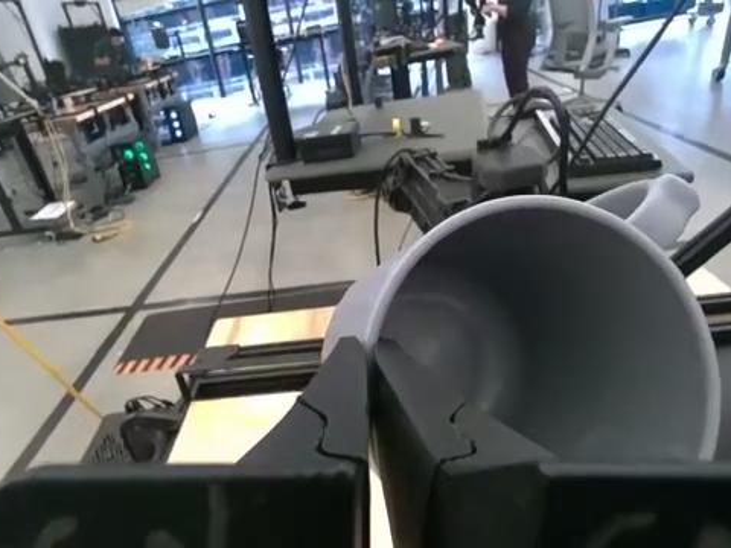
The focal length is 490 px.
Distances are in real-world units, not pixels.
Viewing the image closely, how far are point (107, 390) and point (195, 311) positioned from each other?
62.5 cm

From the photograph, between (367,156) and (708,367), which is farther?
(367,156)

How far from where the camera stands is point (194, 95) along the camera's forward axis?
17.274ft

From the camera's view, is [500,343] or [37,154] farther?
[37,154]

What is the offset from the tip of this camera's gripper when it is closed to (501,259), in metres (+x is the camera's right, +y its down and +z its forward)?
(0.040, -0.025, 0.043)

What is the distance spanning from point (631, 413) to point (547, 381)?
28 millimetres

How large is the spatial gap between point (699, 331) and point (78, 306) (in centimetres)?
313.2

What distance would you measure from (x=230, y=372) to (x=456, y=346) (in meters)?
0.515

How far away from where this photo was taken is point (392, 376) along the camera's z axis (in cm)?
8.6

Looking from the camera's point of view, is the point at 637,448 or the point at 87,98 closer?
the point at 637,448

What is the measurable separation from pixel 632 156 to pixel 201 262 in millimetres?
2586

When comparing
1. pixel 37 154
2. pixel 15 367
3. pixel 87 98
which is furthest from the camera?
pixel 87 98

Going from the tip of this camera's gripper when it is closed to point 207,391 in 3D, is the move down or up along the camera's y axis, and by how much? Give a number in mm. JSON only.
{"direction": "down", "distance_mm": 134}

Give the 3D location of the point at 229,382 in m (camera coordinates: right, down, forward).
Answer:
(-0.178, 0.142, 0.629)

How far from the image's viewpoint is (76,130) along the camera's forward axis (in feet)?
12.939

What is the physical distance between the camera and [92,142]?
4196mm

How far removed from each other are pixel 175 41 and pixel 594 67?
4026mm

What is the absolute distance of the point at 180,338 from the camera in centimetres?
232.9

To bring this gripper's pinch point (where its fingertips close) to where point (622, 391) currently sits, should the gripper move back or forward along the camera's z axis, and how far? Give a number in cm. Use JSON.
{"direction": "forward", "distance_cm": 3.2}

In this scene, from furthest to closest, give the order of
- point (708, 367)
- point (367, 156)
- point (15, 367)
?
point (15, 367) → point (367, 156) → point (708, 367)

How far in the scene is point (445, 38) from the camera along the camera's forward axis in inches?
141.66

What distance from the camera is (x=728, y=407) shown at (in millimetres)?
525

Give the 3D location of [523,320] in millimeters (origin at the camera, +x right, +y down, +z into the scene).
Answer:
(51, 15, 166)

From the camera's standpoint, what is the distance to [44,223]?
3.657 meters

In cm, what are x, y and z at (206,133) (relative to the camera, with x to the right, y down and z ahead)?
(-182.4, -161.0, 551.3)

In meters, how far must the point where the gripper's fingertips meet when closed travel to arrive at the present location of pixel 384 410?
0.025

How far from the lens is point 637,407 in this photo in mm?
138
